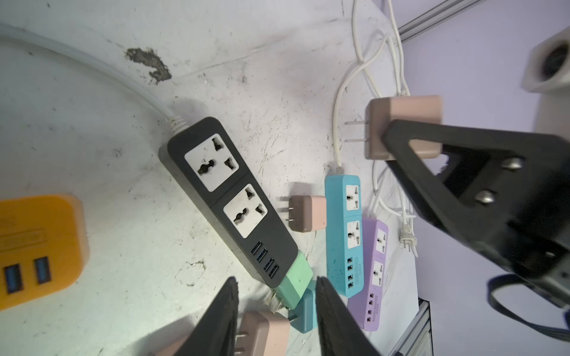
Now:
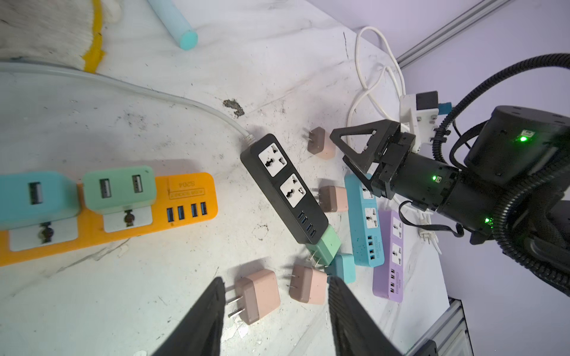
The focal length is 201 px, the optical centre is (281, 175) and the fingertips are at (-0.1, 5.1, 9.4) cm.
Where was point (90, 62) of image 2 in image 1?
out of view
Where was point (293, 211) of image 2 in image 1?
[242, 245]
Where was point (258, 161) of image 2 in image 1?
[184, 166]
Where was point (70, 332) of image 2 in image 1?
out of view
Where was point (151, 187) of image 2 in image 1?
out of view
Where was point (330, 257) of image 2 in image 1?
[296, 298]
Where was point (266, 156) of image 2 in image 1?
[200, 156]
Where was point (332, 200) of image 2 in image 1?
[306, 216]
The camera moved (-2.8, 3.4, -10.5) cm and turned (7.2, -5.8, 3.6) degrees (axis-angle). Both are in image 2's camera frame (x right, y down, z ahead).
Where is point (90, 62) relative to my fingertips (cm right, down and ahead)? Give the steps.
Match in image 1: out of view, so can't triangulate
Depth by eye ≈ 19.6 cm
Right of the camera ≈ -18.7 cm
Down from the camera ≈ -10.3 cm
Offset = (right, down, depth) - fingertips = (-18.7, -10.3, 19.6) - (-0.1, 5.1, 9.4) = (-18.6, -15.4, 10.2) cm
Between the fingers? no
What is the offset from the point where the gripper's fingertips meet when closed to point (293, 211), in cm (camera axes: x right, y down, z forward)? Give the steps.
Match in image 1: (242, 245)
Lens distortion: small
With the camera's turn undone = (242, 245) rotated by (-7.2, 5.8, -3.6) degrees = (267, 275)
Disparity in y = 275 - 211 = 64 px
Pixels from centre = 275 - 175 = 100 px
Depth = (focal length × move down - pixels from centre × move ahead) / disparity = (201 × 3.4 - 100 × (-10.5)) / 64 = (683.4 - (-1050)) / 64 = 1733.4 / 64 = 27.1 cm
Right of the camera ≈ 1.6 cm
Down from the camera ≈ 4.6 cm
Offset = (right, down, depth) - fingertips = (1.6, 4.6, 27.1) - (-0.1, 5.1, 9.4) = (1.7, -0.5, 17.7) cm
Between the fingers? no
